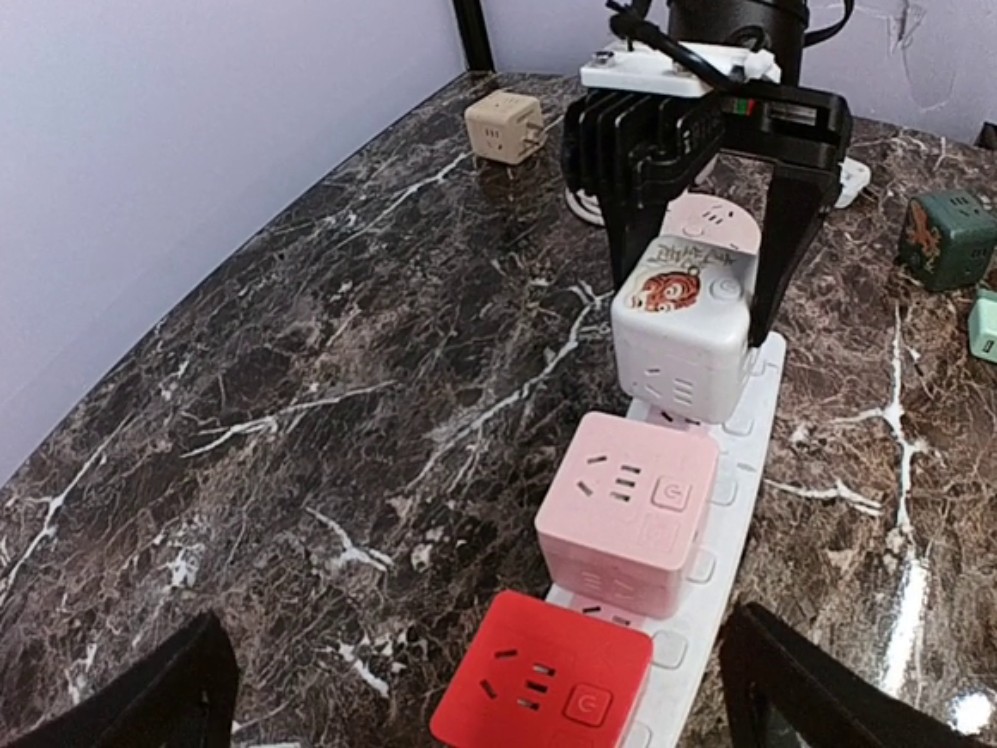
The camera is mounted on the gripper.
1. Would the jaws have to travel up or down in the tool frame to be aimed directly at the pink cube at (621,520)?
down
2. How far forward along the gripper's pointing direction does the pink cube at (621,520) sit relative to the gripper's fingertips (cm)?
9.6
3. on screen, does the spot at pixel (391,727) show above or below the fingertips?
below
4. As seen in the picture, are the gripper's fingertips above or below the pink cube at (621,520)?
below
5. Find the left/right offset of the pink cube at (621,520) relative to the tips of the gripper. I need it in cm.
right 5.3
